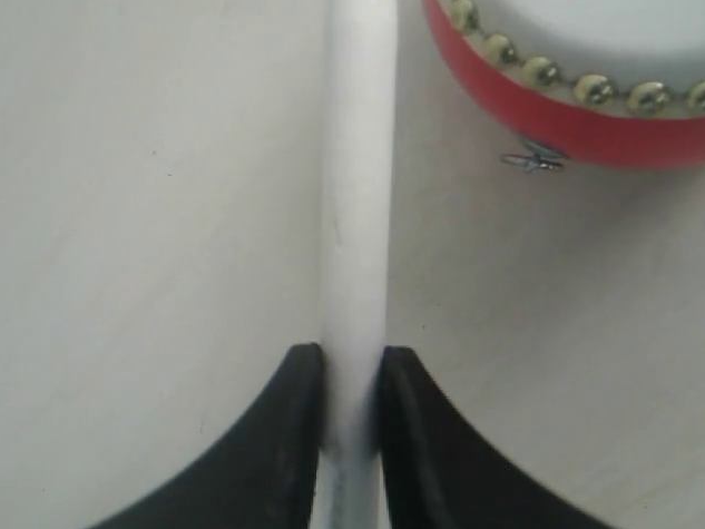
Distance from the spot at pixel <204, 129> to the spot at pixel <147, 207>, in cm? 5.8
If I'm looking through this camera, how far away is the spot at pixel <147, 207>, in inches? 12.3
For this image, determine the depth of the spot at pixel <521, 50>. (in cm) 12.9
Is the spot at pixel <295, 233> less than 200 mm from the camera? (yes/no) no
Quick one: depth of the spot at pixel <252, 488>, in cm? 6.8
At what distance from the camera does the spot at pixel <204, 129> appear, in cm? 29.1
